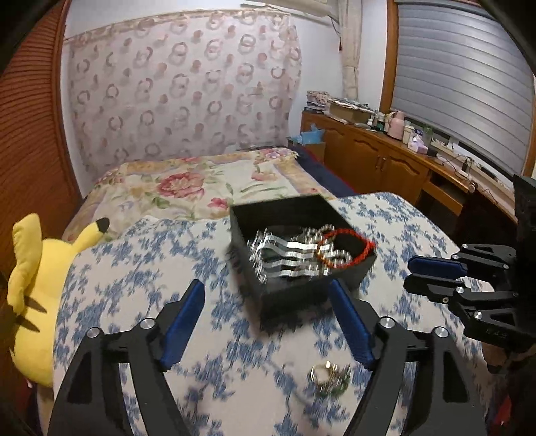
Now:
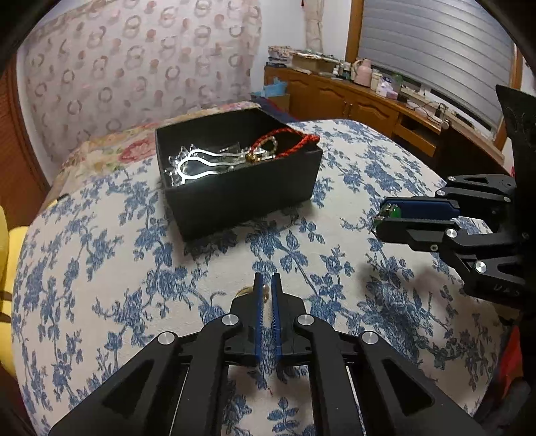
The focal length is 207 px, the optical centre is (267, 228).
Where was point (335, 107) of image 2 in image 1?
[368, 159]
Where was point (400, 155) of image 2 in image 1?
[430, 233]
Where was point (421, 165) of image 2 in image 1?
[447, 242]
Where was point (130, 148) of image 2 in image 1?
[169, 179]
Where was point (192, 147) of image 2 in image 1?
[266, 231]
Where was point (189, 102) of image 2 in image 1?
[228, 139]
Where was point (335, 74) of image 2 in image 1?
[370, 125]
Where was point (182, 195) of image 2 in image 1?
[274, 295]
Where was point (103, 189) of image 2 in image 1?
[166, 246]
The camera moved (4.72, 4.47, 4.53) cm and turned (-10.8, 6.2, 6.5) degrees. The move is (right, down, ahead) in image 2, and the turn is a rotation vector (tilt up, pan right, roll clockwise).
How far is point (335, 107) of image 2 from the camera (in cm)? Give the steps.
Same point in image 1: (368, 159)
Lens distortion: too large to triangulate
Depth by eye ~ 131.2 cm
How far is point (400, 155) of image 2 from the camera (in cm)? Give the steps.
Same point in image 1: (430, 233)
Lens distortion: too large to triangulate
Depth by eye ~ 30.6 cm
